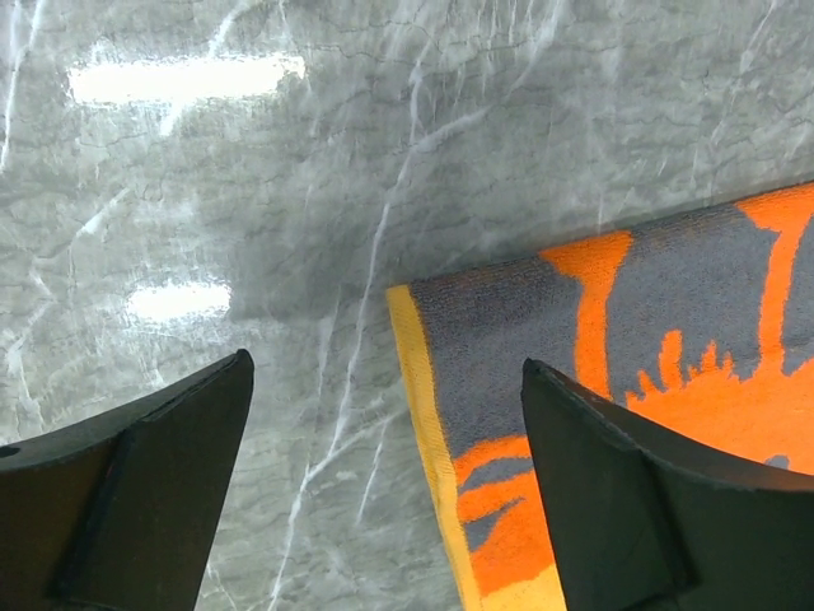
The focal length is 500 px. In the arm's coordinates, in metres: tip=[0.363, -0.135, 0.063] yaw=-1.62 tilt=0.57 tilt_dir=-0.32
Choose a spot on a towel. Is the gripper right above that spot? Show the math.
Towel: pixel (679, 315)
Where the gripper would land: (368, 311)
Gap right in the image ≈ 0.133 m
Gap up in the image ≈ -0.005 m
Image right, in the arm's axes = (cos(yaw), sin(yaw)) = (cos(-1.62), sin(-1.62)) = (-0.049, -0.999)
Image up, in the arm's axes = (-sin(yaw), cos(yaw)) = (0.999, -0.049)
Move = gap right × image right + gap up × image up = 0.133 × (-0.049, -0.999) + (-0.005) × (0.999, -0.049) = (-0.012, -0.133) m
Goal = tip + move = (0.363, -0.135) + (-0.012, -0.133) = (0.351, -0.268) m
Length of the move = √((-0.012)² + (-0.133)²) = 0.134 m
Lined up (within 0.02 m)? 0.134 ≥ 0.02, so no
